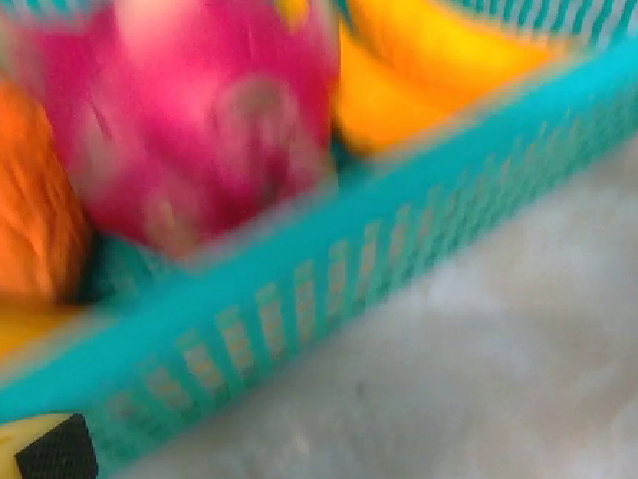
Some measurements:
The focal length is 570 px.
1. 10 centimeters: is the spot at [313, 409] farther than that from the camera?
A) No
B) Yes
B
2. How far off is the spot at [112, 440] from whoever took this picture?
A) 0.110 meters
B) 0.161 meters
B
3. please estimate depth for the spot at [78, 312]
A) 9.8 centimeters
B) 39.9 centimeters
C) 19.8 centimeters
C
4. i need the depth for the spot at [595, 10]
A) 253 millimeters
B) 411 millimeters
A
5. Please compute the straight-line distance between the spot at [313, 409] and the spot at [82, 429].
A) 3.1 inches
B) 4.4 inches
B
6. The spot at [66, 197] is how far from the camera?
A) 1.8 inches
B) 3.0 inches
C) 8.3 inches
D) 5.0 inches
C
